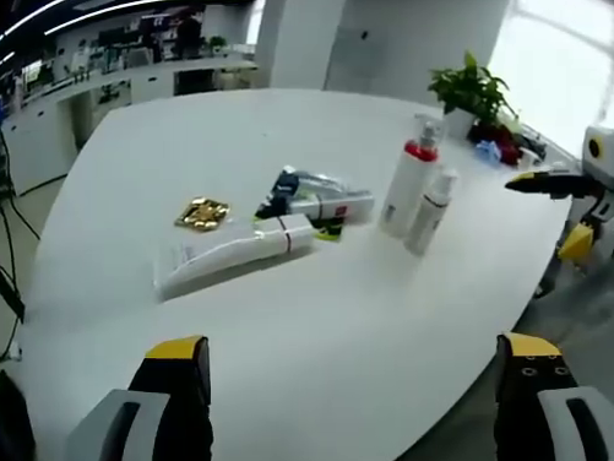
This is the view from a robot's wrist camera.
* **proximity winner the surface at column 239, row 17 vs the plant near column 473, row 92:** The plant near column 473, row 92.
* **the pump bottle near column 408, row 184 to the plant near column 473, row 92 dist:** 828mm.
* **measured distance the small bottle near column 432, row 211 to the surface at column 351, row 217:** 123mm.
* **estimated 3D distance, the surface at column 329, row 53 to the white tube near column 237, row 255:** 3021mm.
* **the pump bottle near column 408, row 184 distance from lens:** 300mm.
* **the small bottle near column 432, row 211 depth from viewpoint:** 280mm.
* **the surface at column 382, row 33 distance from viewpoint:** 2311mm.
